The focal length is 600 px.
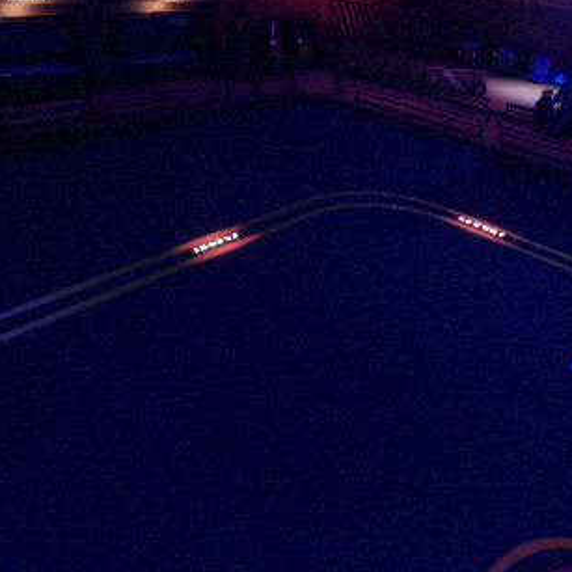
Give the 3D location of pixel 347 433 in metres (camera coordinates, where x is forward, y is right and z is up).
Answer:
(7.54, 0.73, -1.66)

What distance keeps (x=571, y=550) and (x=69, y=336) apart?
21.2ft

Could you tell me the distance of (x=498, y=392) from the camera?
27.4ft

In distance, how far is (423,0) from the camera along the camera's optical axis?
96.1ft

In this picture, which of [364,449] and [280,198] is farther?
[280,198]

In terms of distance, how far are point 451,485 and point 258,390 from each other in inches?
99.1

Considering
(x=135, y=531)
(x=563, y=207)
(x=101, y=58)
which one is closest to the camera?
(x=135, y=531)

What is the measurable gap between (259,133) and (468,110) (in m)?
8.21

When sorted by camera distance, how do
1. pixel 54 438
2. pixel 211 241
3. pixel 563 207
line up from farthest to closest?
pixel 563 207
pixel 211 241
pixel 54 438

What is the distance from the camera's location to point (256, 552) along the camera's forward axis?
622 cm

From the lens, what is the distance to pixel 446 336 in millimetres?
9295

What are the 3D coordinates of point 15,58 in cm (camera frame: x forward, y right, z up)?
(1726, -824, 694)

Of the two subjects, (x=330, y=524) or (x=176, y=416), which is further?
(x=176, y=416)

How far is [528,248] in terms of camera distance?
472 inches

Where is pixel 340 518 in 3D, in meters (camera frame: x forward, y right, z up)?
(6.59, 0.55, -2.26)

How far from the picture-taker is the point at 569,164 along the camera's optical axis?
16.0 metres

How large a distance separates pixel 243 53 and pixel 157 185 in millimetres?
10724

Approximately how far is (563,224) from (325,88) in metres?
11.2

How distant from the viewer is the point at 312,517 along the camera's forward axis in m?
6.58

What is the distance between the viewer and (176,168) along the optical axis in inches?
550

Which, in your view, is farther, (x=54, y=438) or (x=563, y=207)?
(x=563, y=207)

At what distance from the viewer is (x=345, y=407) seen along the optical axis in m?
7.89

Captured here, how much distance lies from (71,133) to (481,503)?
12643mm
